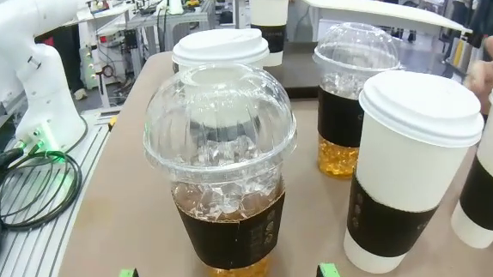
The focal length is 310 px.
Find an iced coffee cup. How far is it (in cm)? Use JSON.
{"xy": [220, 126], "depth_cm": 14.6}
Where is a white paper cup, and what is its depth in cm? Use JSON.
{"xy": [267, 2], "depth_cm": 54.2}
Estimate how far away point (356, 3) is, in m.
1.751
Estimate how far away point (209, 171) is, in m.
0.145
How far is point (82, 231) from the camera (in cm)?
29.7
